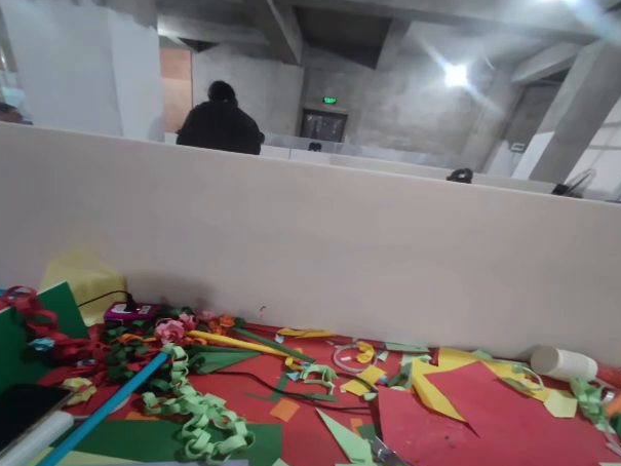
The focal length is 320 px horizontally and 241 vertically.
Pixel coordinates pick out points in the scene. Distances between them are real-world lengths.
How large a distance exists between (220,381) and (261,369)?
0.225 feet

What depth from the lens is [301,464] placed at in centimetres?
31.7

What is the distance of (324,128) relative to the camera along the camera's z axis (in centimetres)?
649.6

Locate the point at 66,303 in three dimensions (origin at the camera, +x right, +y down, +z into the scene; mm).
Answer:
(-378, 146, 481)

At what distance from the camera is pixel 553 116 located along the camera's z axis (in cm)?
400.4

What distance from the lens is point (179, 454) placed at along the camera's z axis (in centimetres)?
31.5

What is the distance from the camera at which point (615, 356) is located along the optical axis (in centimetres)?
60.6

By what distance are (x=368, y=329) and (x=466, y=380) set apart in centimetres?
20.5

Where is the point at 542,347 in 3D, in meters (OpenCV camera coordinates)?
(0.456, 0.294, 0.579)

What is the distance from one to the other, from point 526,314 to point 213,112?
227.9cm

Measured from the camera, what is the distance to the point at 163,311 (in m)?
0.574

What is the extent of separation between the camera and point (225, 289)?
60.8cm

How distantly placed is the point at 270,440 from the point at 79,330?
15.25 inches

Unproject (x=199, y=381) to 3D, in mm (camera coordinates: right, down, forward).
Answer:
(-172, 300, 447)

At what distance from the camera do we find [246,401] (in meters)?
0.413

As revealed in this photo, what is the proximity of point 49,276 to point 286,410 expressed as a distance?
563 millimetres

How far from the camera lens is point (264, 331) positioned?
588mm
